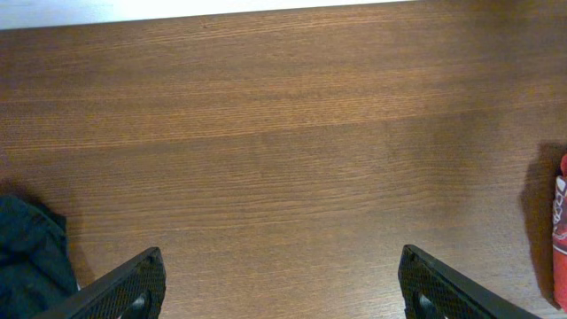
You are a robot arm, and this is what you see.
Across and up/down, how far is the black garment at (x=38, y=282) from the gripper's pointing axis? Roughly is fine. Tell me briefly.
It's 244 mm to the left and 161 mm down.
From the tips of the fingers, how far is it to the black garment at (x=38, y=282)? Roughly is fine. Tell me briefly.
Looks like 320 mm.
